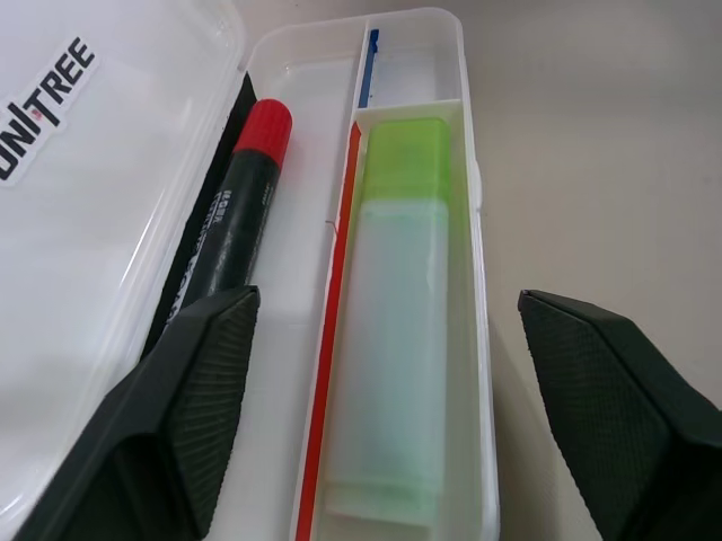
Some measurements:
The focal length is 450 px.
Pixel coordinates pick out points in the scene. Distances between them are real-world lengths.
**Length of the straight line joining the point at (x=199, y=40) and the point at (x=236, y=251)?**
approximately 9.9 centimetres

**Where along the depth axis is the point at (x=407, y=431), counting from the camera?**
approximately 9.7 centimetres

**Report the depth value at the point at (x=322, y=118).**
approximately 17.2 centimetres

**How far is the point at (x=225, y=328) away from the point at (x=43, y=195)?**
approximately 6.7 centimetres

